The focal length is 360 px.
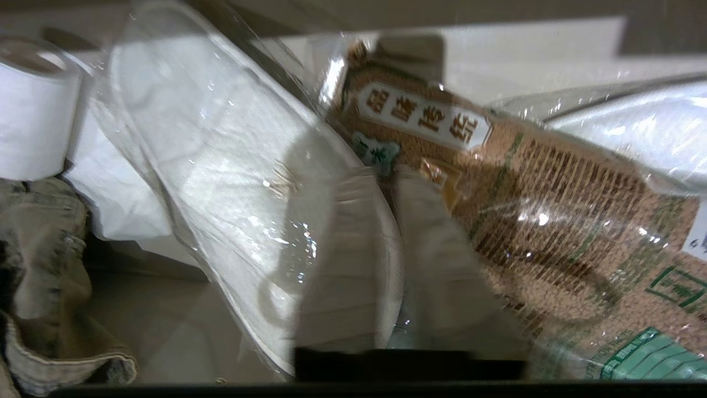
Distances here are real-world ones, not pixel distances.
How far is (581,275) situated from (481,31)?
0.153m

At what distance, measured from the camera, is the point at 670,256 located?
6.50 inches

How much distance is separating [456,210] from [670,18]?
0.528 feet

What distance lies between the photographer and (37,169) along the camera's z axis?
0.294m

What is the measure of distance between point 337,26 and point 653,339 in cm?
25.0

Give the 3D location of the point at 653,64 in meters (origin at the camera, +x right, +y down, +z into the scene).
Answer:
(0.174, -0.079, 0.205)

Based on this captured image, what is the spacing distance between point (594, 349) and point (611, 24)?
0.600ft

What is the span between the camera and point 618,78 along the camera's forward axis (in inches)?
8.32

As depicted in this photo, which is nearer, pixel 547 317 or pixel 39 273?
pixel 547 317

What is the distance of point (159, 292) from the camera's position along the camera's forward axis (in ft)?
1.106

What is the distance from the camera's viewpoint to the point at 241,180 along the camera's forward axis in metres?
0.184

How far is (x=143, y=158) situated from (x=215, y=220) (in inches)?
3.17

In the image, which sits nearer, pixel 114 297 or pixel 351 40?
pixel 351 40

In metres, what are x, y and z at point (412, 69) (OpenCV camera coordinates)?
(0.037, -0.084, 0.228)

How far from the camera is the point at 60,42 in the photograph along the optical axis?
0.280 m

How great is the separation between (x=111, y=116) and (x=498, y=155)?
0.251 metres

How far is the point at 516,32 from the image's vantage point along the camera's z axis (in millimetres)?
217

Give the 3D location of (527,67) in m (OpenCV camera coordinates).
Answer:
(0.108, -0.083, 0.221)

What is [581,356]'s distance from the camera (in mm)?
189

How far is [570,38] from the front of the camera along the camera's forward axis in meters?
0.212

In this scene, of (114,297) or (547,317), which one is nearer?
(547,317)
